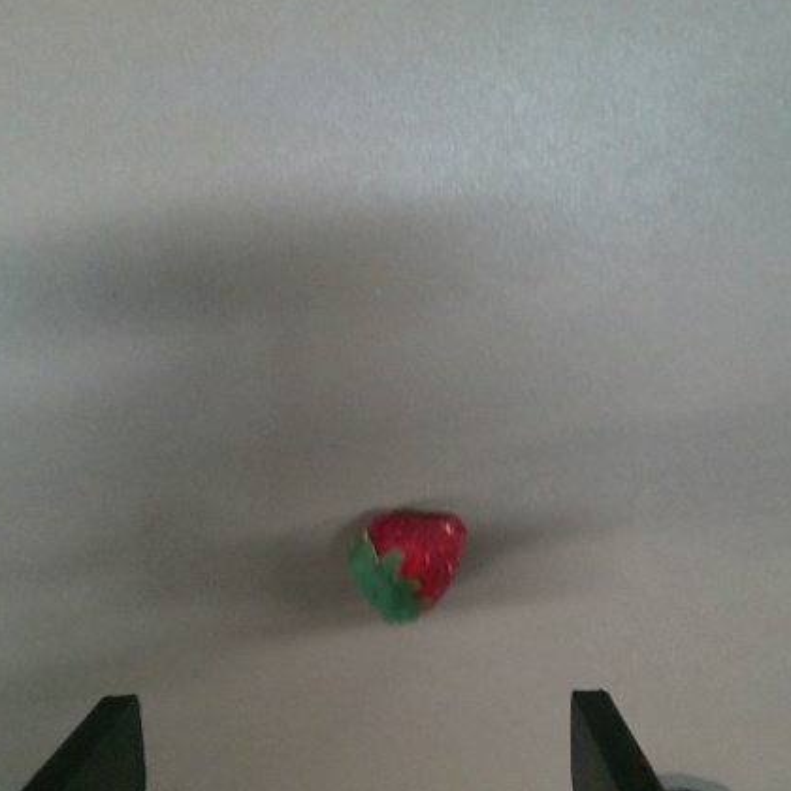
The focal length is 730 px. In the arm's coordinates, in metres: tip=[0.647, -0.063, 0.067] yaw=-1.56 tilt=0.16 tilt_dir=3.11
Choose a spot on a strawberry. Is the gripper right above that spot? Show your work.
Strawberry: at (407, 550)
Going straight down, the gripper lands at: (368, 592)
Error right in the picture ≈ 0.012 m
Error up in the picture ≈ 0.012 m
Picture right, in the arm's axes = (cos(yaw), sin(yaw)) = (cos(-1.56), sin(-1.56)) = (0.011, -1.000)
Picture up, in the arm's axes = (-sin(yaw), cos(yaw)) = (1.000, 0.011)
Move = error right * picture right + error up * picture up = 0.012 * (0.011, -1.000) + 0.012 * (1.000, 0.011) = (0.012, -0.012) m
Goal = tip + move = (0.647, -0.063) + (0.012, -0.012) = (0.659, -0.075) m
Length of the move = sqrt(0.012^2 + (-0.012)^2) = 0.017 m
Lined up (within 0.02 m)? 0.017 < 0.02, so yes
